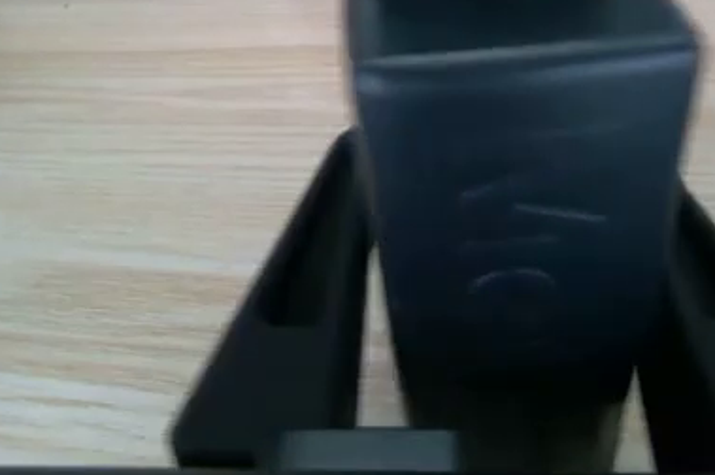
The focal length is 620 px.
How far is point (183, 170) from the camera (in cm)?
22.8
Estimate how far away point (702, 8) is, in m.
0.29
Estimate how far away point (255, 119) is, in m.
0.25
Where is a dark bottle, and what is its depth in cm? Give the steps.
Pixel: (525, 42)
Edge pixels: (355, 105), (689, 105)
Span in pixels = 689 - 355 = 334 px
True span ~ 3.3 cm
Depth = focal length * true span / span in pixels = 620 * 3.3 / 334 = 6.1 cm
